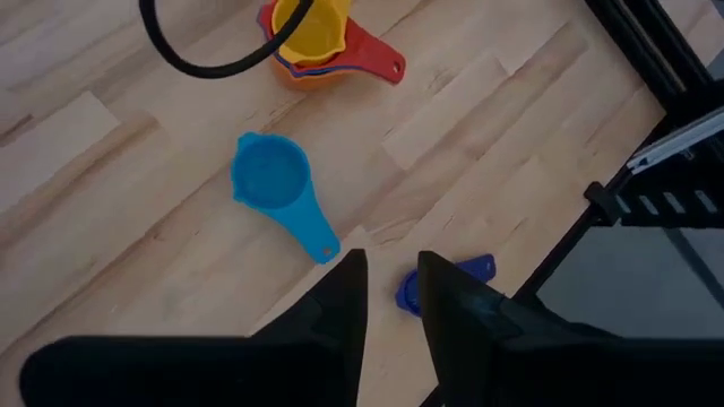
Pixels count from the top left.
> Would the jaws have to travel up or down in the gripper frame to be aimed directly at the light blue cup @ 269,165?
Down.
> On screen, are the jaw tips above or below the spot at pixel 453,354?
Above.
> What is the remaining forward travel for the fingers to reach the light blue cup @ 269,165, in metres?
0.254 m.
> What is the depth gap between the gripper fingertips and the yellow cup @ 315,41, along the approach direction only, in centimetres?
27.7 cm.
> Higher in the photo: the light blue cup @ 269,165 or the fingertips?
The light blue cup @ 269,165.
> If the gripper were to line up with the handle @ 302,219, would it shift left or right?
Left.
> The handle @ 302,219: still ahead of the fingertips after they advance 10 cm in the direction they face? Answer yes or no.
Yes.
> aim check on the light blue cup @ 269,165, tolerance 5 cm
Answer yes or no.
No.
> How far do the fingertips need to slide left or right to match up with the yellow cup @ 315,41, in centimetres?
5.8 cm to the left.
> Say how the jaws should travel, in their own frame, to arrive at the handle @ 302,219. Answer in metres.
0.070 m to the left, 0.076 m down, 0.229 m forward.
